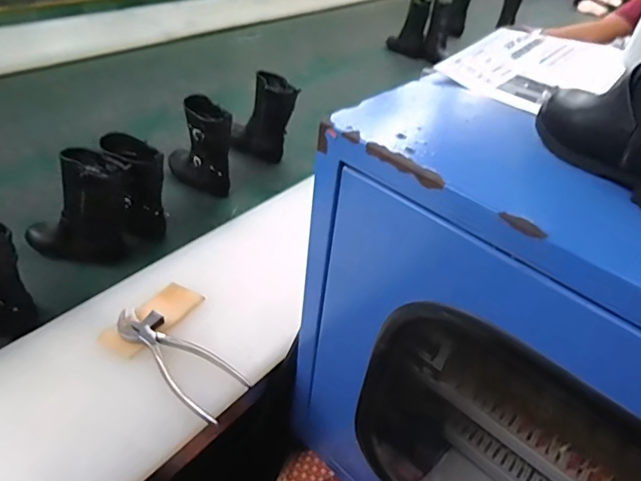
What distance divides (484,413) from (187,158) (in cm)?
70.3

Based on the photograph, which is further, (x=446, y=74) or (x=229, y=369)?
(x=229, y=369)

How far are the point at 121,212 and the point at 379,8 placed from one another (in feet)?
5.47

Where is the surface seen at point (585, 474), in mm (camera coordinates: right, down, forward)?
(305, 269, 529)

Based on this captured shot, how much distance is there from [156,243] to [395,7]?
5.498 ft

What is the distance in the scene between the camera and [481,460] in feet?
2.08

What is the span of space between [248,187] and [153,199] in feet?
0.85

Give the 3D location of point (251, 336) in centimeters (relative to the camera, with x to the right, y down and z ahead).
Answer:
(-9.4, 13.0, 63.1)

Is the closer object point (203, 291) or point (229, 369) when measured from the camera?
point (229, 369)

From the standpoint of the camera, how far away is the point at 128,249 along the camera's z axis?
777mm

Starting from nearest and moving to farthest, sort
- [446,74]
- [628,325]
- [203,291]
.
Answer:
[628,325] → [446,74] → [203,291]

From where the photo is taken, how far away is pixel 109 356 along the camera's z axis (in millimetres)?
582

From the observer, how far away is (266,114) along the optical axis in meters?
0.95

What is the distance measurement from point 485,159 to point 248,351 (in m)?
0.40

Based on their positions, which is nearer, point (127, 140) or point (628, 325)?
point (628, 325)

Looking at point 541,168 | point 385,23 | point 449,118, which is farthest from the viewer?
point 385,23

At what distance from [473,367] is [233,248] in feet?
1.28

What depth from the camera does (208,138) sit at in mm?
815

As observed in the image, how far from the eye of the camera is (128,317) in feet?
2.00

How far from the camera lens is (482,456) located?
2.076 ft

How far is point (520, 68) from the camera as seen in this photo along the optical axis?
0.51 m

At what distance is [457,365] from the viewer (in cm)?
60.4

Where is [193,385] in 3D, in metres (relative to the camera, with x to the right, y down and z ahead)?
(-0.152, 0.173, 0.560)
